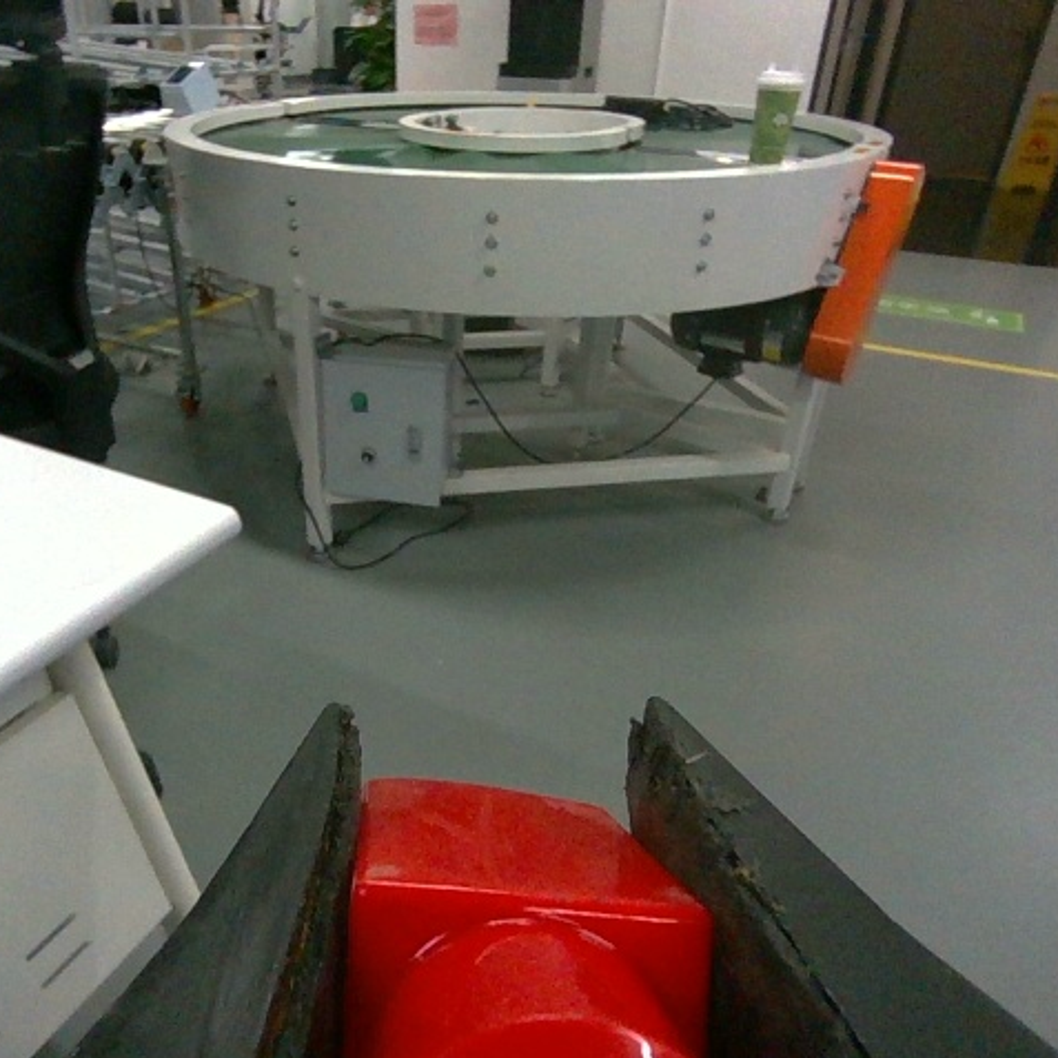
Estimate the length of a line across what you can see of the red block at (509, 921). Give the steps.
Real size ≈ 3.2 cm
Edges: (351, 921), (708, 921)
Apparent size = 708 - 351 = 357 px
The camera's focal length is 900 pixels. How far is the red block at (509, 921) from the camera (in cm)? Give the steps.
Distance = focal length × real size / apparent size = 900 × 3.2 / 357 = 8.1 cm
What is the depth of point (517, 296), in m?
1.598
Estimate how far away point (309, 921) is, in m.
0.072
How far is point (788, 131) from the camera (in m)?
1.759
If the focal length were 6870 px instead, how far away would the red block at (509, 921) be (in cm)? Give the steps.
Distance = focal length × real size / apparent size = 6870 × 3.2 / 357 = 61.6 cm
